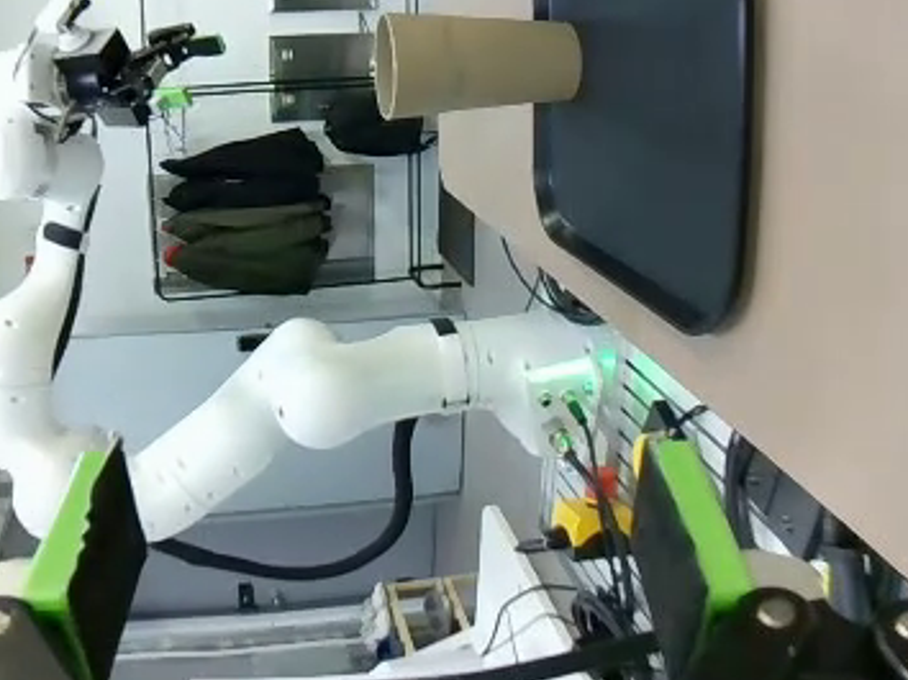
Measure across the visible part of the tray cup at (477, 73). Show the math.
Physical size ≈ 6.9 cm
Opposite edges: (477, 19), (477, 109)
Apparent size = 109 − 19 = 90 px
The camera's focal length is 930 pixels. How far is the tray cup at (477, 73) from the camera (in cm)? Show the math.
Distance from the camera = focal length × physical size / apparent size = 930 × 6.9 / 90 = 71.3 cm
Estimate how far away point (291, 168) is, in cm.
425.4
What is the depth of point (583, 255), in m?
0.741
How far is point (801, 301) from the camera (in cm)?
47.3
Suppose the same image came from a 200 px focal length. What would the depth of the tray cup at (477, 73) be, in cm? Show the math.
Distance from the camera = focal length × physical size / apparent size = 200 × 6.9 / 90 = 15.3 cm
